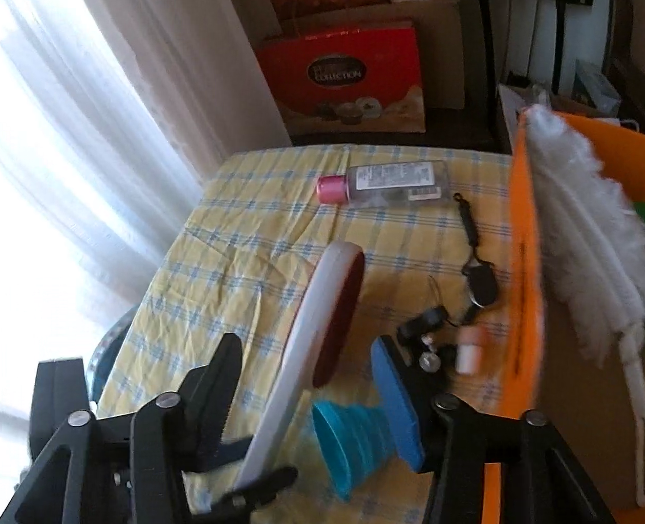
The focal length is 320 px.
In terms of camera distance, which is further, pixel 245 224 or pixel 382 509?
pixel 245 224

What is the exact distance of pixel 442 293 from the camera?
0.23 m

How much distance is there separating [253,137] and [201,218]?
0.22 meters

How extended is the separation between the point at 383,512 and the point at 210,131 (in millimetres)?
465

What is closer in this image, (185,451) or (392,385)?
(185,451)

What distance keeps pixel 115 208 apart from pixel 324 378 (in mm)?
386

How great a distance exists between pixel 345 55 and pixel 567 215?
45.2 cm

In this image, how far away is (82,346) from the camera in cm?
41.0

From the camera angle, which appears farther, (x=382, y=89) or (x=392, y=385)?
(x=382, y=89)

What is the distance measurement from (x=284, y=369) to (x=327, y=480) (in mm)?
90

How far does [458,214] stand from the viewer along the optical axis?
257 millimetres

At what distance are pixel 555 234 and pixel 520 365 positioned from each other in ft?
0.38

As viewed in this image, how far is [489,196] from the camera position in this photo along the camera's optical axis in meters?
0.26

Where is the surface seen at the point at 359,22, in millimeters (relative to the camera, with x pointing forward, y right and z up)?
(448, 74, 432)

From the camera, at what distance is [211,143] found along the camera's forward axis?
15.50 inches

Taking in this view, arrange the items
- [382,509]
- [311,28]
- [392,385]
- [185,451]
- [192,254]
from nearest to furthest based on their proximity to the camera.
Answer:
1. [185,451]
2. [392,385]
3. [382,509]
4. [192,254]
5. [311,28]

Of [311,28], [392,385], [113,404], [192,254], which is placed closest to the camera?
[392,385]

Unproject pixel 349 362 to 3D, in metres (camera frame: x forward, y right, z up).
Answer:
(0.216, 0.019, -0.071)

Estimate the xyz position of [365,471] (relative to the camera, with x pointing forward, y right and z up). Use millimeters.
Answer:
(141, 24, -112)

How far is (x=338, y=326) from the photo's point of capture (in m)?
0.19

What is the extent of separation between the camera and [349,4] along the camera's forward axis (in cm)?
42.8

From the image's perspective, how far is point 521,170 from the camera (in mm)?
175

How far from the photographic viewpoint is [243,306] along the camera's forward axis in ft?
0.87
